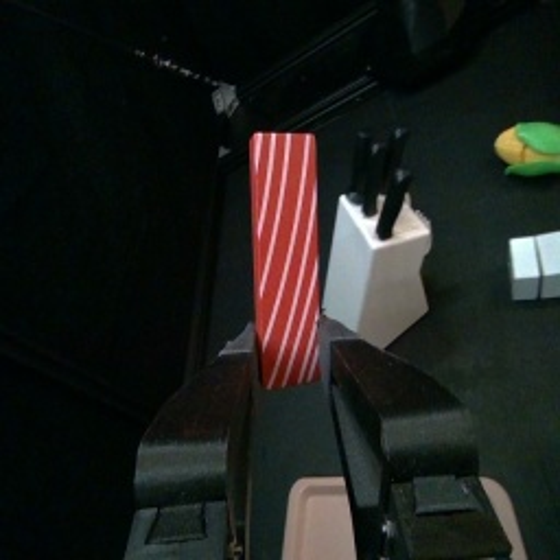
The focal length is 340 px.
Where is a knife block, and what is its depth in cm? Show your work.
Pixel: (375, 287)
Endpoints: (328, 268), (417, 275)
Span in pixels = sqrt((417 - 328)^2 + (275 - 268)^2) = 89 px
Physical span ≈ 9.9 cm
Distance from the camera = focal length * physical span / span in pixels = 340 * 9.9 / 89 = 37.8 cm
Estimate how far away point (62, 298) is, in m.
0.406
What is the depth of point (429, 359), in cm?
38.5
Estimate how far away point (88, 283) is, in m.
0.442
